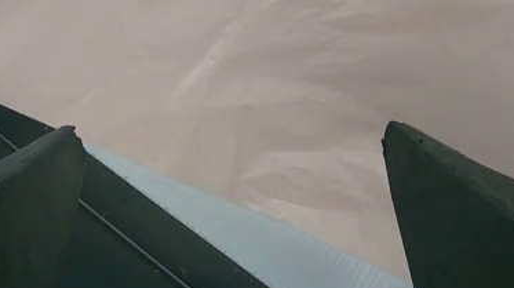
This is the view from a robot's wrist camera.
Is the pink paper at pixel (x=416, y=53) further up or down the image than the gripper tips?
up
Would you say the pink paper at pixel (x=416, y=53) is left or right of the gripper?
right
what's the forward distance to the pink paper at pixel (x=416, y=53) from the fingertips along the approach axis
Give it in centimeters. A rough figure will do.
around 17 centimeters
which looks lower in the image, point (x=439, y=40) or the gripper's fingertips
the gripper's fingertips
